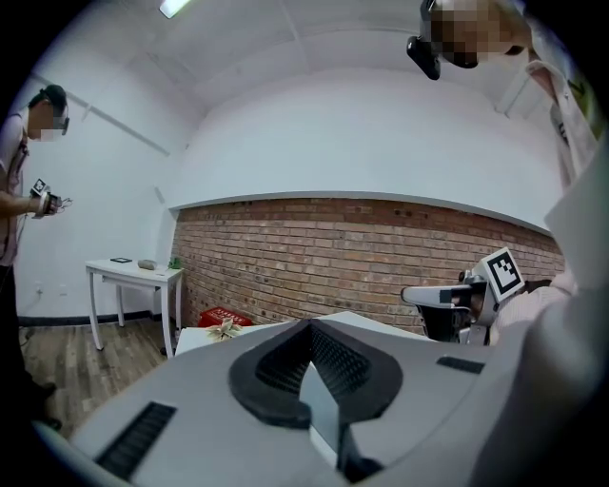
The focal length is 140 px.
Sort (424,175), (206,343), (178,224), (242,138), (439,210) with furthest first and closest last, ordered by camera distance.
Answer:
(178,224)
(242,138)
(439,210)
(424,175)
(206,343)

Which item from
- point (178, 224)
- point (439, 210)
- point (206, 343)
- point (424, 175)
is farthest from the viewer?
point (178, 224)

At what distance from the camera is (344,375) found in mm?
65

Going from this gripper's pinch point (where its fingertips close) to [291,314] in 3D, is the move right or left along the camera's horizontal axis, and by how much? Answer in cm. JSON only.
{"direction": "left", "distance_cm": 10.2}

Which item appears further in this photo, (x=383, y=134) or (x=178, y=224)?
(x=178, y=224)

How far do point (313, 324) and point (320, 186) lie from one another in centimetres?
81.5

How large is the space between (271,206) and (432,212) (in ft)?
3.626

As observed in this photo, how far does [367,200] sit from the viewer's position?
33.57 inches

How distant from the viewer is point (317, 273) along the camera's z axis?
879 mm

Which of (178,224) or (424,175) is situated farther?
(178,224)

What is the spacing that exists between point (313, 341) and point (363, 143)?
3.423ft

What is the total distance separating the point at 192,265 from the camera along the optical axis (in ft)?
4.106

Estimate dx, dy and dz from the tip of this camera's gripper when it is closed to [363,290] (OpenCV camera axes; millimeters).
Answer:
(329, 218, 672)

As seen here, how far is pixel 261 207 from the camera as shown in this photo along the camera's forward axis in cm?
108.2

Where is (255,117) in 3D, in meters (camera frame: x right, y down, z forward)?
(-0.504, -1.265, 1.116)

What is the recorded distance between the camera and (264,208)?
107.2 cm

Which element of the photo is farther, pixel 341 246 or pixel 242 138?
pixel 242 138

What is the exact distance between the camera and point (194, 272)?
4.028 feet

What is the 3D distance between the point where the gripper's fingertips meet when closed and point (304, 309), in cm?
83.7

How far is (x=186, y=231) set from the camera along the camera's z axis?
4.522 feet

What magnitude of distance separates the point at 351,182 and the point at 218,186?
1075 mm

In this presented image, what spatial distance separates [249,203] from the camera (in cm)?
112.6

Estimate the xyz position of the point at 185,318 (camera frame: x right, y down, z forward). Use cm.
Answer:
(-133.8, 82.4, 120.9)

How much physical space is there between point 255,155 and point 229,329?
3.854 feet

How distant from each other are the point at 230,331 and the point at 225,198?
105.0 centimetres

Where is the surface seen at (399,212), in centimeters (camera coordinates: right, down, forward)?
(57.2, -19.4, 78.5)

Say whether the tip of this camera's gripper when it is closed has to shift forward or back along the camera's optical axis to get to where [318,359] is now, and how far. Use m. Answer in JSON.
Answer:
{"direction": "back", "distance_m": 0.018}
